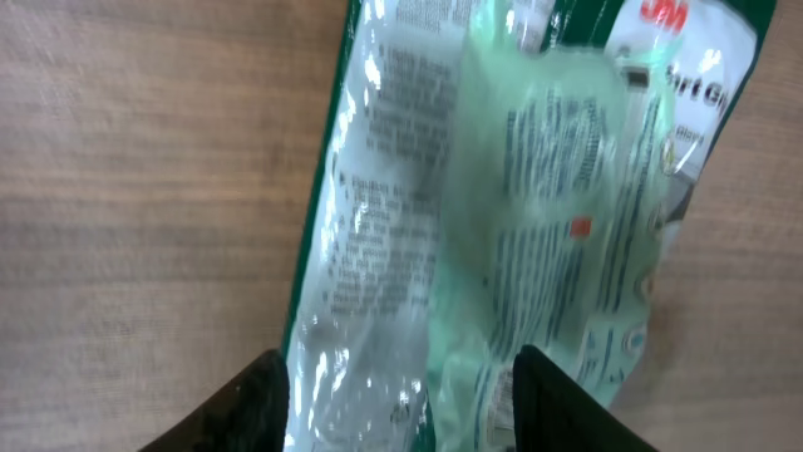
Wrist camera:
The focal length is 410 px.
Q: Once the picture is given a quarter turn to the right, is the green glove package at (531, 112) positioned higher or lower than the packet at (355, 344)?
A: Lower
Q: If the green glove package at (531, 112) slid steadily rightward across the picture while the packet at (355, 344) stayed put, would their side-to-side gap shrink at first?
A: No
